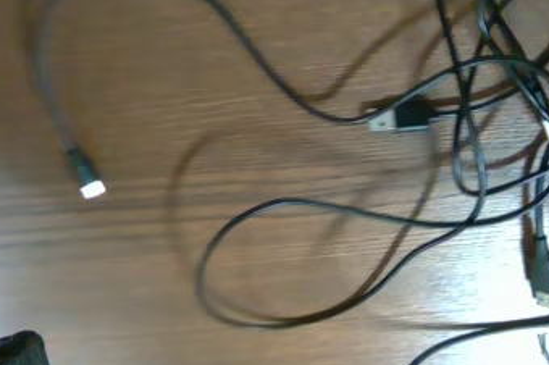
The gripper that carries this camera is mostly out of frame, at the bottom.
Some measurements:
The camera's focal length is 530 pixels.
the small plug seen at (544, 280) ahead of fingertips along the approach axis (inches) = 6.6
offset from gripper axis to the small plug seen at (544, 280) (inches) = 5.2 right / 4.1 down
